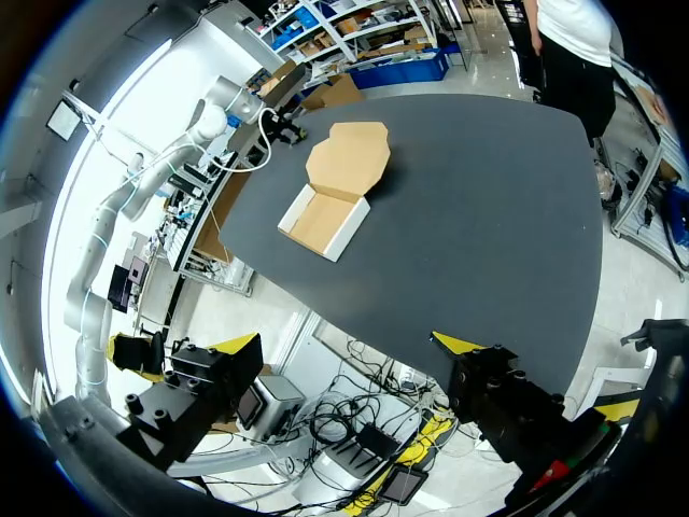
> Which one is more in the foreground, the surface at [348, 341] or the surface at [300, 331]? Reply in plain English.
The surface at [348, 341] is the nearer one.
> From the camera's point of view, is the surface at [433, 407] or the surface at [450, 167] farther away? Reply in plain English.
The surface at [433, 407] is deeper.
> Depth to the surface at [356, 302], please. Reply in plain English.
It's 41.5 centimetres away.
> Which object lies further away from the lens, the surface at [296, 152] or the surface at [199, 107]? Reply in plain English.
It would be the surface at [199, 107].
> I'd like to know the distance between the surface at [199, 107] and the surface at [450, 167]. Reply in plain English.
Approximately 359.9 centimetres.
